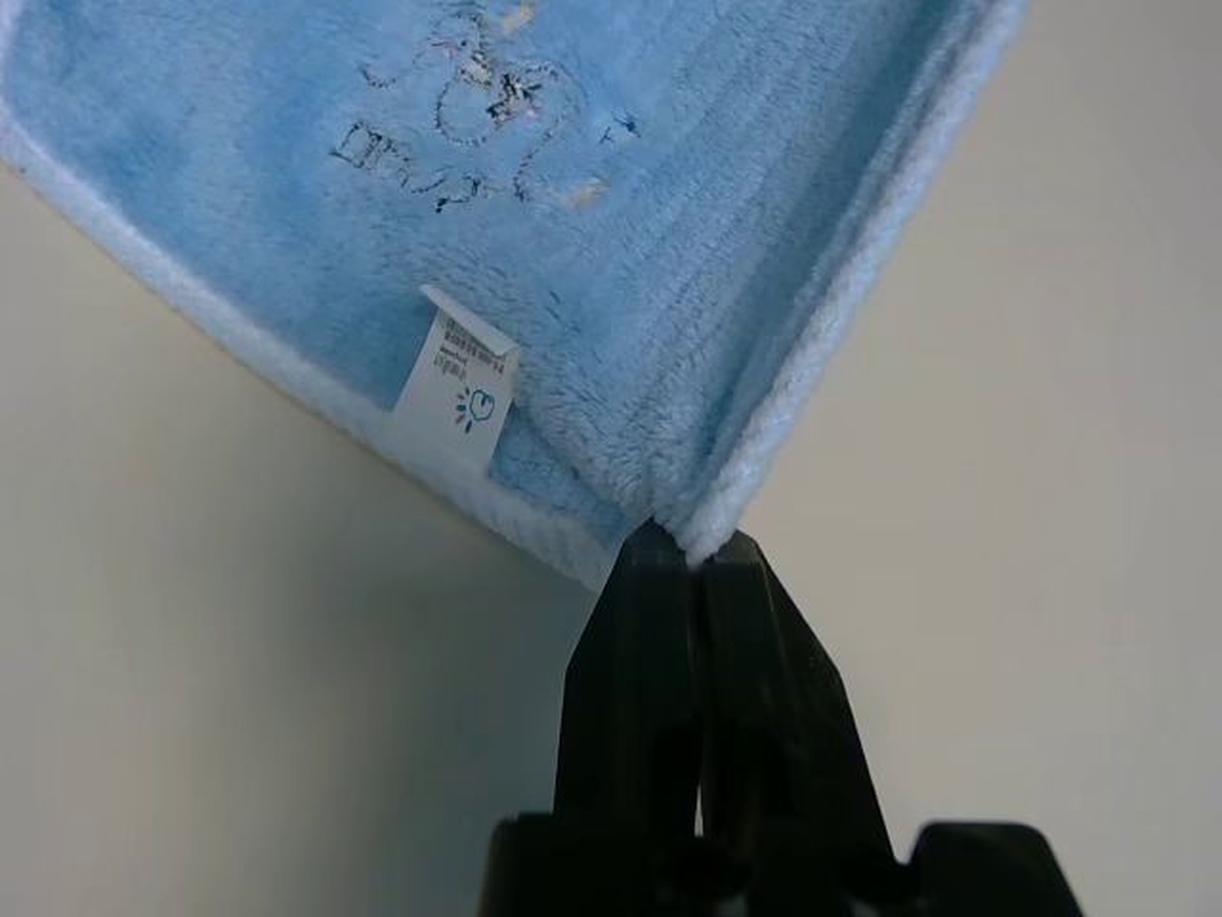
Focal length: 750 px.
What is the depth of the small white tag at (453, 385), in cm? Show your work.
Real size: about 2.5 cm
Edge pixels: (434, 445), (477, 317)
Apparent size = sqrt((477 - 434)^2 + (445 - 317)^2) = 135 px
Distance from the camera = focal length * real size / apparent size = 750 * 2.5 / 135 = 13.9 cm
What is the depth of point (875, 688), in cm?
16.7
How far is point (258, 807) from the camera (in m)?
0.15
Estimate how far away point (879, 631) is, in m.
0.17
